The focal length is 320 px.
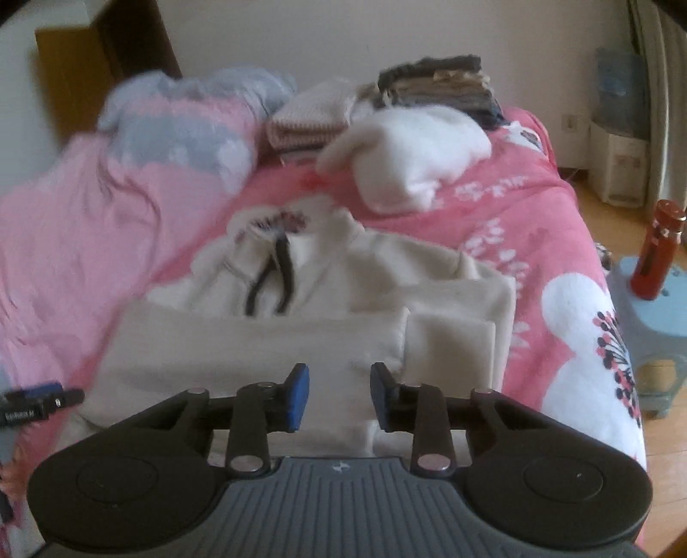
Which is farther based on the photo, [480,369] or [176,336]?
[176,336]

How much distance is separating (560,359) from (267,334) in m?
0.25

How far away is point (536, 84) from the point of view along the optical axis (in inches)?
40.78

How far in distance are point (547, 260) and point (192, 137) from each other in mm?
664

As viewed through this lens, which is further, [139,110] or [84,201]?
[139,110]

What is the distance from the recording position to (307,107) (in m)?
0.65

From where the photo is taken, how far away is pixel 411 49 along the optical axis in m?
1.15

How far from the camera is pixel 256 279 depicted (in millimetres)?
362

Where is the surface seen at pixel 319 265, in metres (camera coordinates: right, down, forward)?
(-0.026, -0.033, 0.347)

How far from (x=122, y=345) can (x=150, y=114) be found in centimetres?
55.0

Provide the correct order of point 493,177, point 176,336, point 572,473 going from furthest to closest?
point 493,177 > point 176,336 > point 572,473

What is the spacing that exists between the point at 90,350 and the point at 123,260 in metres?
0.16

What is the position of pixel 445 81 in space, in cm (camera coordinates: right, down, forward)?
(21.9, -46.2, 55.2)

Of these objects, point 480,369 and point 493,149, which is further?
point 493,149

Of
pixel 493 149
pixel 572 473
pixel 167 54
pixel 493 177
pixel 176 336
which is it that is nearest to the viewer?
pixel 572 473

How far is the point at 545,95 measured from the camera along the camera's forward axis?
3.453ft

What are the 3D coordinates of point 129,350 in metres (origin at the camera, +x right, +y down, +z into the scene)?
(-0.257, 0.065, 0.318)

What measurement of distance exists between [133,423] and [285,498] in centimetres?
4.6

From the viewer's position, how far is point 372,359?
22.3 cm

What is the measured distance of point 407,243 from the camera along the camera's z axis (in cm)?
31.3

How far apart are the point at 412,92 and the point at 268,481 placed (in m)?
0.75

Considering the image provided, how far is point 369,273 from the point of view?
0.31 m

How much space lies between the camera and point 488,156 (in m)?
0.45
